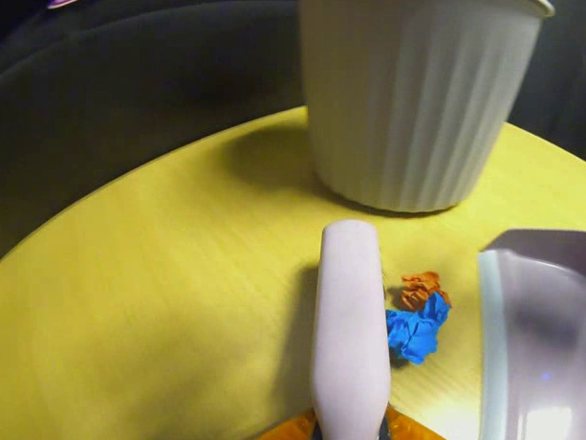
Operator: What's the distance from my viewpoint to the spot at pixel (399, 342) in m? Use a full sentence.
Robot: From the lens, the spot at pixel (399, 342) is about 0.138 m away.
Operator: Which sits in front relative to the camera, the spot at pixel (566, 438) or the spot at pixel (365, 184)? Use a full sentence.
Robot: Looking at the spot at pixel (566, 438) and the spot at pixel (365, 184), the camera sits closer to the spot at pixel (566, 438).
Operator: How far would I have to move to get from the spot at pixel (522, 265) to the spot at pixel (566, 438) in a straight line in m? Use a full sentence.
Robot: A straight line from the spot at pixel (522, 265) to the spot at pixel (566, 438) would be 0.156 m long.
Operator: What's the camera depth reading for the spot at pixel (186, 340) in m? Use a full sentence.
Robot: The distance from the camera to the spot at pixel (186, 340) comes out to 0.184 m.
